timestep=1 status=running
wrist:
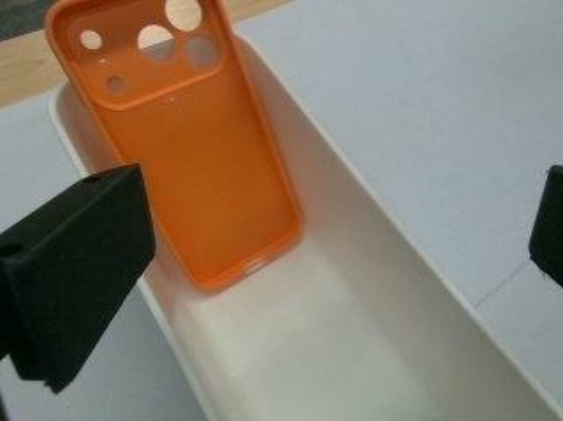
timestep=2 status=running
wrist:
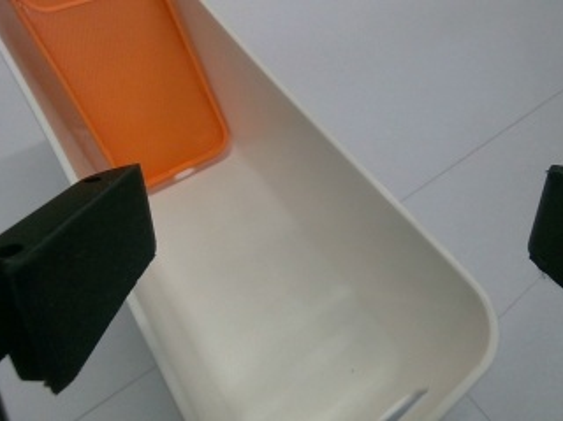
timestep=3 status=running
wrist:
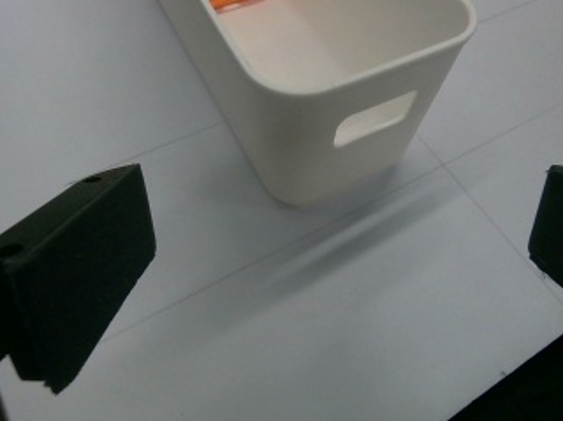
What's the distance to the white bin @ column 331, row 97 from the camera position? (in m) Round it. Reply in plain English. It's roughly 0.13m from the lens.
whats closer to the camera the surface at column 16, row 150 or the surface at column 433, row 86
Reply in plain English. The surface at column 433, row 86 is closest.
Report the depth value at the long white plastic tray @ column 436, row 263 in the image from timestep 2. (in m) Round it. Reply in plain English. It's roughly 0.13m from the lens.
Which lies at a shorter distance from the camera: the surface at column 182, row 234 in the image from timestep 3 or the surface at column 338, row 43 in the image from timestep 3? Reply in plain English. Closer: the surface at column 182, row 234 in the image from timestep 3
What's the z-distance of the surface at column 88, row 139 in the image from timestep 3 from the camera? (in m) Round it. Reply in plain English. Roughly 0.24m.
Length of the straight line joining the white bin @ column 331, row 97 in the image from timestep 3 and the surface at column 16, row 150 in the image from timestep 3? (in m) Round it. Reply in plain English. About 0.20m apart.
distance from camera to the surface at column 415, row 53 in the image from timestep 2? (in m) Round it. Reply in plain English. About 0.33m from the camera.
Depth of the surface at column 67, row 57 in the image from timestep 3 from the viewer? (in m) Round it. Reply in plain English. The camera is 0.27m from the surface at column 67, row 57 in the image from timestep 3.
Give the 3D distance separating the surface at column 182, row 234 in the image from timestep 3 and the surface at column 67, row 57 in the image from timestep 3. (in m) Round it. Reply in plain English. I get 0.16m.
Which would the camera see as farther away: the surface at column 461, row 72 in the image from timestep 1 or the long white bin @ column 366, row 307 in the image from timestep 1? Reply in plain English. My answer is the surface at column 461, row 72 in the image from timestep 1.
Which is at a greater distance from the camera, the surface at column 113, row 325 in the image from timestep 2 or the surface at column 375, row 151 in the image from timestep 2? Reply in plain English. The surface at column 375, row 151 in the image from timestep 2 is the farther one.
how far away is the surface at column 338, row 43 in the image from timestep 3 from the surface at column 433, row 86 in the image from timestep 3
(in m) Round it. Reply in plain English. That's roughly 0.12m.
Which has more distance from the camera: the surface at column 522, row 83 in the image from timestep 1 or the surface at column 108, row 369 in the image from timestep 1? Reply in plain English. The surface at column 522, row 83 in the image from timestep 1 is more distant.
